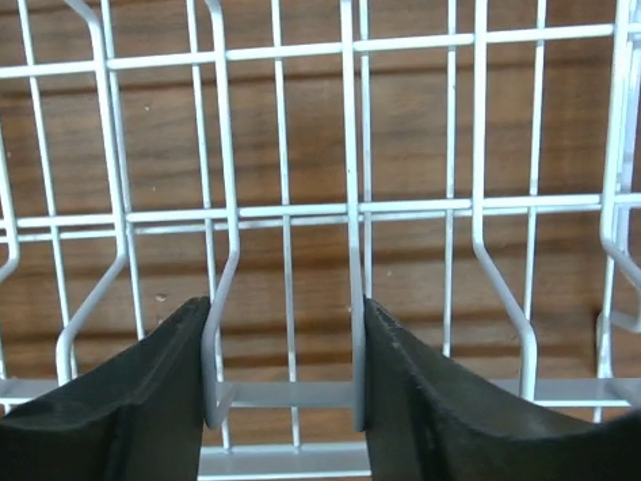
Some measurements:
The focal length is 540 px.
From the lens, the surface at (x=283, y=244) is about 0.219 m away.
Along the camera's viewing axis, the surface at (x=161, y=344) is 0.105 m out.
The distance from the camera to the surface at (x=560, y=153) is 0.213 m.
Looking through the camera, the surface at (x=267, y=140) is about 0.210 m away.
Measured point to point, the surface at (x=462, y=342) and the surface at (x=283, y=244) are 0.087 m apart.
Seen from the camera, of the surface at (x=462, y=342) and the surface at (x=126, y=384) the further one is the surface at (x=462, y=342).
